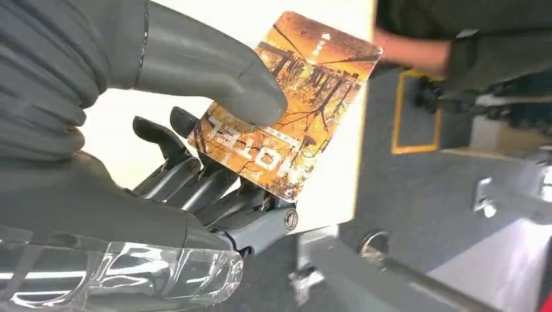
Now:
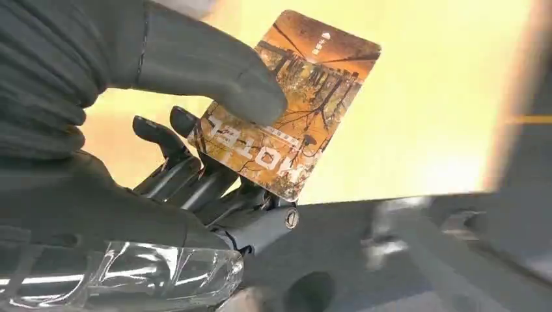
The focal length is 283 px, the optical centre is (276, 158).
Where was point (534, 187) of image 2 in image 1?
[425, 205]
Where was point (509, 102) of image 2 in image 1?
[355, 148]
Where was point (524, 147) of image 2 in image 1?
[413, 172]
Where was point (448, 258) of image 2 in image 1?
[360, 280]
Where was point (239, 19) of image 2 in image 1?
[104, 102]
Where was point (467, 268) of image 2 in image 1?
[376, 286]
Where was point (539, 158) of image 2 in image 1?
[425, 180]
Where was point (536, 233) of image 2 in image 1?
[433, 244]
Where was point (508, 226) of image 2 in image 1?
[412, 242]
